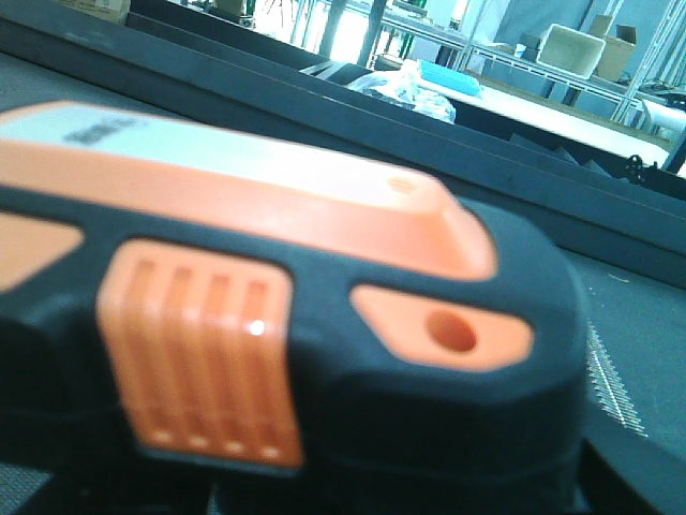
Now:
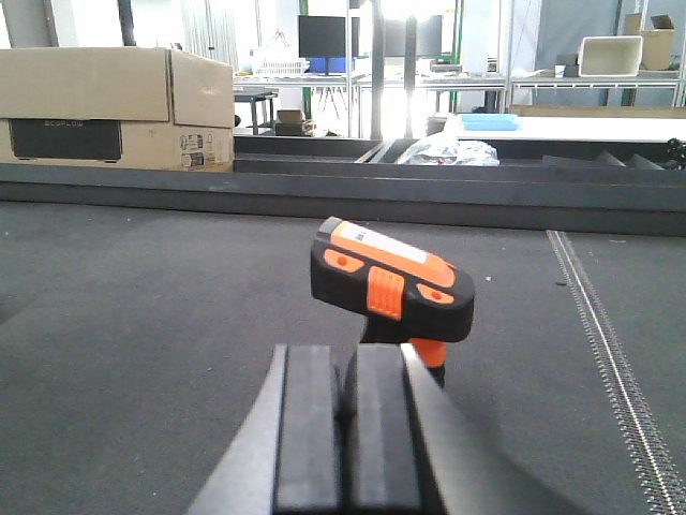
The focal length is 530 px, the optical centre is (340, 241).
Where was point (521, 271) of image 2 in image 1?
hidden
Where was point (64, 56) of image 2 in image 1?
out of view
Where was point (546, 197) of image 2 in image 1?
[545, 194]
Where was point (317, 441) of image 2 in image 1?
out of view
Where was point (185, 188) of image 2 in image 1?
[28, 23]
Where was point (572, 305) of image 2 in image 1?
[587, 384]
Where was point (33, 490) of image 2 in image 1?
out of view
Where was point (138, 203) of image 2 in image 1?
out of view
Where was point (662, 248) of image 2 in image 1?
[674, 304]
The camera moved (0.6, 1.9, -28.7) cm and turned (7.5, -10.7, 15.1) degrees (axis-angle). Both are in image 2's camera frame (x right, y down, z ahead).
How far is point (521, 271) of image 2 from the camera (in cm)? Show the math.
In image 1: hidden, so can't triangulate
Estimated depth ≈ 71.7 cm
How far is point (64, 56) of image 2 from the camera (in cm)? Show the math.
In image 1: out of view, so can't triangulate
Estimated depth ≈ 100.9 cm
